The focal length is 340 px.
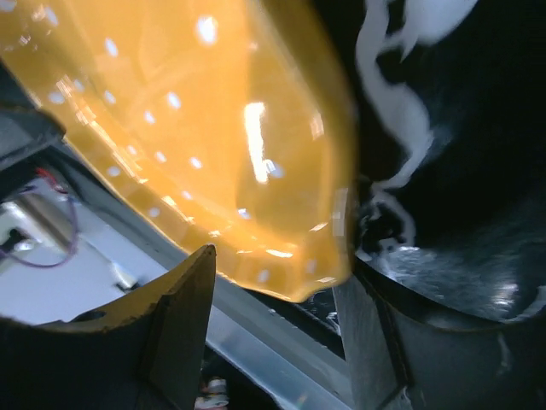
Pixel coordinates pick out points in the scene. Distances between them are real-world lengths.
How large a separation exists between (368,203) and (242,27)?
6.8cm

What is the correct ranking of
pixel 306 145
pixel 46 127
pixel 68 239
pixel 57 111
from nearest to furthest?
pixel 306 145 → pixel 46 127 → pixel 57 111 → pixel 68 239

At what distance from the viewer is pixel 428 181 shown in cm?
9.4

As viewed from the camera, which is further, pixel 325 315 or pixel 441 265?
pixel 325 315

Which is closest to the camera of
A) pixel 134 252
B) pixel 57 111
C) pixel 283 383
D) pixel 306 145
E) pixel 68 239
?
pixel 306 145

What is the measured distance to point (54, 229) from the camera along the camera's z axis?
31.78 inches

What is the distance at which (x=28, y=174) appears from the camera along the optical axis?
439 mm

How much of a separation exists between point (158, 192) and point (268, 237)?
0.269 feet

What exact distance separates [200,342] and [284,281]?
46 millimetres

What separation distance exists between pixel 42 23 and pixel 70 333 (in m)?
0.18

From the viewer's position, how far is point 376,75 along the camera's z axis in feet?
0.27

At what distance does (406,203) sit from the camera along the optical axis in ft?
0.34

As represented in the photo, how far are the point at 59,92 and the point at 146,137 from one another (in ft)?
0.21

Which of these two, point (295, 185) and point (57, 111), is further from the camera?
point (57, 111)

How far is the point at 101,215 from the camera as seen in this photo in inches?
17.58

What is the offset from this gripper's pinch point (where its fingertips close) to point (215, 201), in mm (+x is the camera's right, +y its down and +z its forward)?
(-29, -23, 17)

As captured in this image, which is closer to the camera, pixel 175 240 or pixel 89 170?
pixel 175 240

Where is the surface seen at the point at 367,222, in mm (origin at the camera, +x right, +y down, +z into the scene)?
(33, 5, 123)

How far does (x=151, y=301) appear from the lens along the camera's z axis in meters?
0.09

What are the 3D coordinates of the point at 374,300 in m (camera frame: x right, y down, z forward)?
(0.025, 0.023, 0.085)

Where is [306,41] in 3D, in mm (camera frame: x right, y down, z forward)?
(7, -39, 78)

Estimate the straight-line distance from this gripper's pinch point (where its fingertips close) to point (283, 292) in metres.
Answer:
0.02

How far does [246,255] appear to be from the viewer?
165 mm

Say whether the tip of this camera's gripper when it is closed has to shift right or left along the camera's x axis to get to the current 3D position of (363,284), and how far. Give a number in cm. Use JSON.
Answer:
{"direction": "right", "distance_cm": 2.7}

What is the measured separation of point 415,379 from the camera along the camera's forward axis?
0.06 meters

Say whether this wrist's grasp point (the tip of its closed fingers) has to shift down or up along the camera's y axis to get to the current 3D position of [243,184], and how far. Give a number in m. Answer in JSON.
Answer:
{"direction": "up", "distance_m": 0.029}
